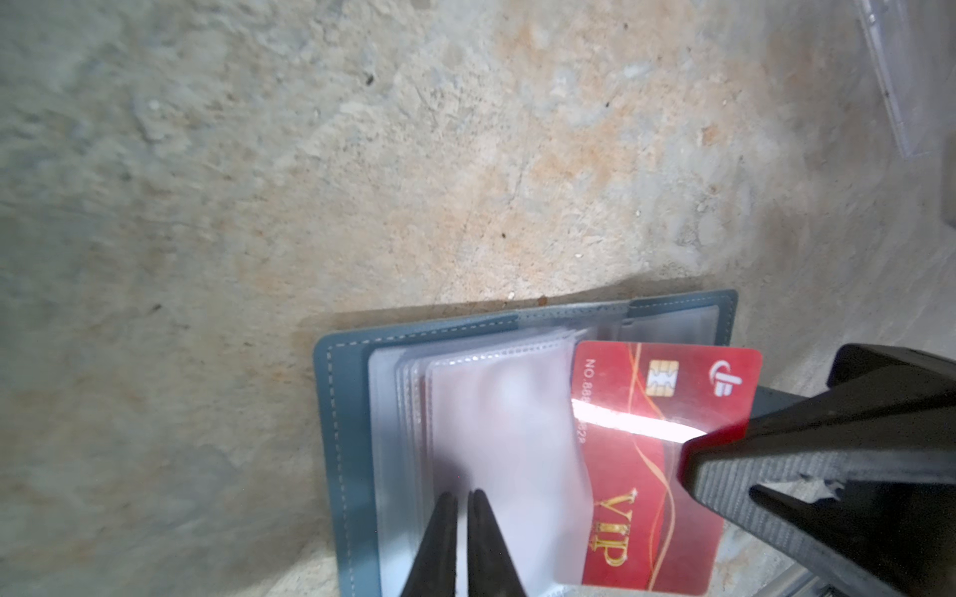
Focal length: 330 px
Prompt: If grasping right here misses the red card located at x=646, y=465, should the retry be further to the right or left in the camera view?
[A] right
[B] left
Response: A

Prompt: Which way must the camera pan, left or right, for the red card located at x=646, y=465 to leave the frame without ever passing the middle?
[A] left
[B] right
Response: A

